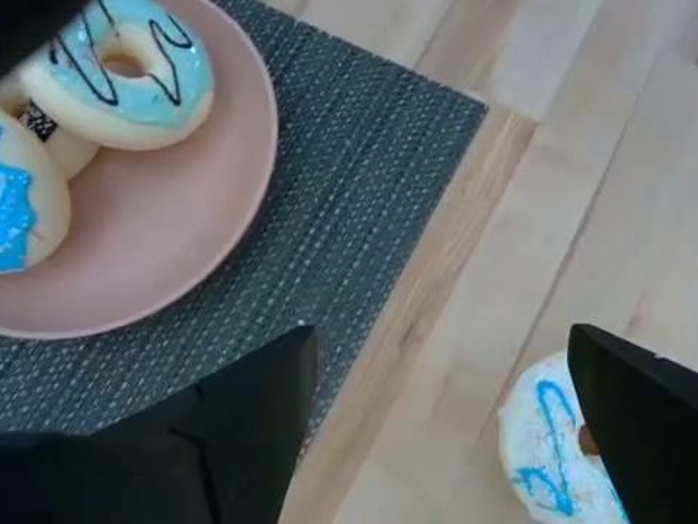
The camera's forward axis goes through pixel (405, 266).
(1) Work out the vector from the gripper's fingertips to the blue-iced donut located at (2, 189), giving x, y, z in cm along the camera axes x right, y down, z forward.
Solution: (-18.0, -5.2, 8.6)
